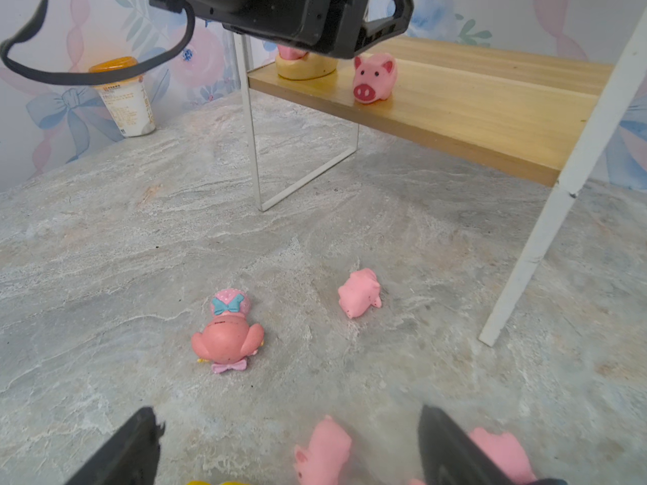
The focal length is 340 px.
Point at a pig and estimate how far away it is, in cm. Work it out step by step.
Pixel: (320, 462)
Edges: (294, 451), (341, 469)
Size in the image = √((341 − 294)² + (469 − 451)²) = 50 px
Actual size ≈ 3.0 cm
Depth = focal length × actual size / size in the image = 340 × 3.0 / 50 = 20.4 cm
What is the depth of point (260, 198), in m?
0.442
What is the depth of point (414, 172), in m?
0.491
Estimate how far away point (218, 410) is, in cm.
26.6
